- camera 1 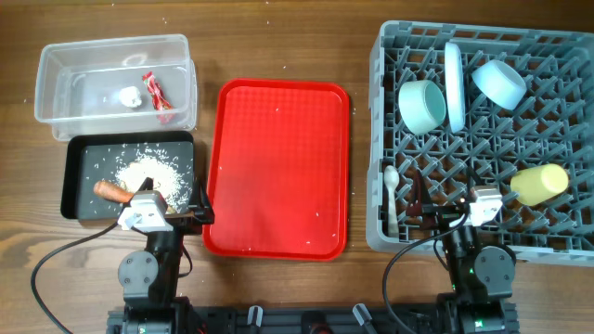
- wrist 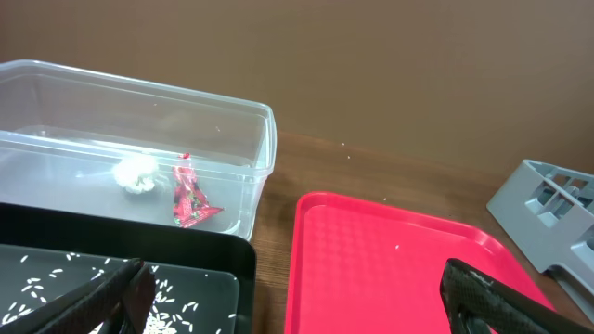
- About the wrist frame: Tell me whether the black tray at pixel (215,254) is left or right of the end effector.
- Left.
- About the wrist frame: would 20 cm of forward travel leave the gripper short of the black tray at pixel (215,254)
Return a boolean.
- False
